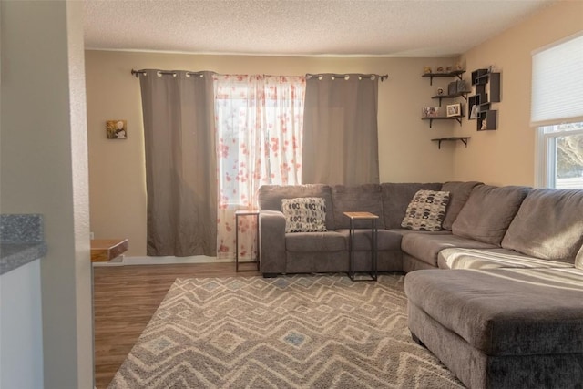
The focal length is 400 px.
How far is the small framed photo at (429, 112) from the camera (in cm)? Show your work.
Edges: (421, 112), (438, 111)
Actual size: about 21.1 cm
Size in the image = sqrt((438 - 421)^2 + (112 - 111)^2) = 17 px
Depth = focal length * actual size / size in the image = 400 * 21.1 / 17 = 496.5 cm
